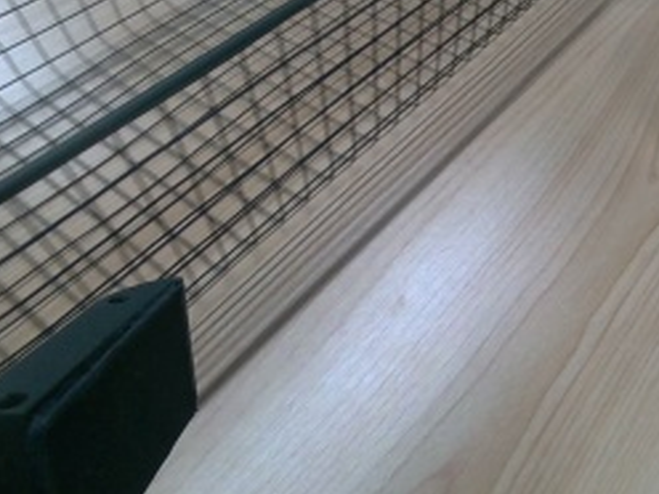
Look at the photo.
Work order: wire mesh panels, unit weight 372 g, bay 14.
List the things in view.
Wire mesh object, wood-grain surface, dark gripper finger
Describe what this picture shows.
A dark gripper finger is at the lower left, near a black wire mesh object with a thicker dark bar, on a light wood-grain surface.
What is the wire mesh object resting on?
A light wood-grain surface
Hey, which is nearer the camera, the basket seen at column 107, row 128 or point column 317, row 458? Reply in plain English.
Between point column 317, row 458 and the basket seen at column 107, row 128, the nearer to the camera turns out to be the basket seen at column 107, row 128.
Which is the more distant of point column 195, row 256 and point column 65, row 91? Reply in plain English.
Of point column 195, row 256 and point column 65, row 91, the more distant from the viewpoint is point column 65, row 91.
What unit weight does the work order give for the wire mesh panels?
The work order gives a unit weight of 372 g.
